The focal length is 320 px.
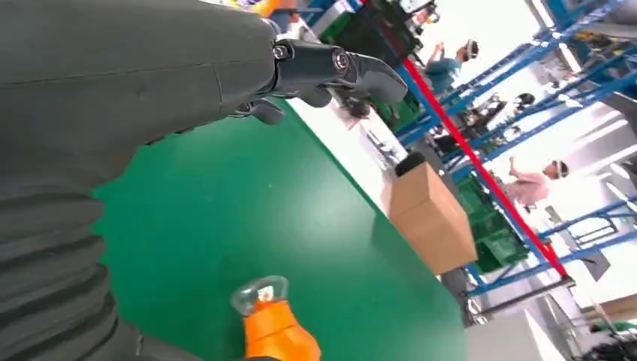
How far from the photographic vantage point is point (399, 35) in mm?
1805

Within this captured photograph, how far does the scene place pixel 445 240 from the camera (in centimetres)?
76.3

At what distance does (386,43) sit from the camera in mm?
1798

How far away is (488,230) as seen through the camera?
247.8 centimetres

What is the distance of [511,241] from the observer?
2.443 m

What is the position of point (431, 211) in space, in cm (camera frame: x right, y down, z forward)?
(25.0, 6.7, 74.2)

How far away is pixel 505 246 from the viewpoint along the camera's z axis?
246.8 cm

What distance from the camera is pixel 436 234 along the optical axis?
76.2cm

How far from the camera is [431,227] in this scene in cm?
75.7

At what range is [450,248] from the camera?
0.770 meters
